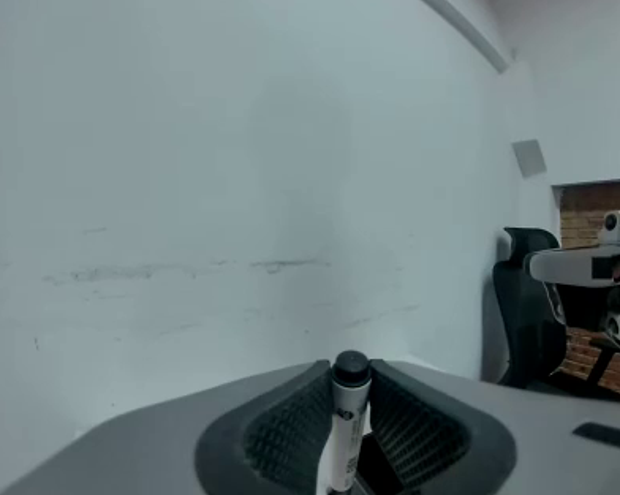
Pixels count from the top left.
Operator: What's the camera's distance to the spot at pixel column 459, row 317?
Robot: Roughly 28.3 in.
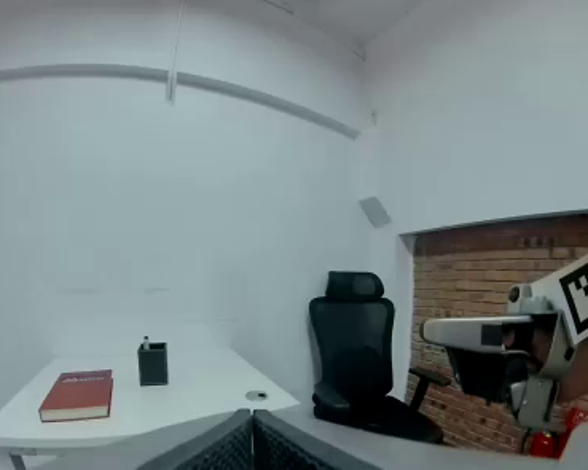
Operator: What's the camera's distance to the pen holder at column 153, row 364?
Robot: Roughly 21.8 in.
